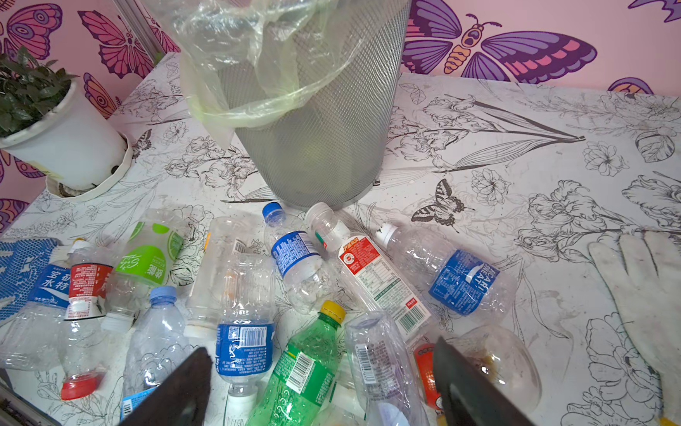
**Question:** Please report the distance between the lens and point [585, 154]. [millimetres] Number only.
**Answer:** 441

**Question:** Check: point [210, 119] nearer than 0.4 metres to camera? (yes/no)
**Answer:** yes

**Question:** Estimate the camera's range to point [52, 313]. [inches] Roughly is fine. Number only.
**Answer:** 13

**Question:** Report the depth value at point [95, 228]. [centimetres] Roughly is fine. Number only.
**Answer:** 44

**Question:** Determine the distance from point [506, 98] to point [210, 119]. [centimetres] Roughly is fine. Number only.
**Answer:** 52

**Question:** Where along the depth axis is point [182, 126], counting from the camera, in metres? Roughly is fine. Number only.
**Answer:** 0.55

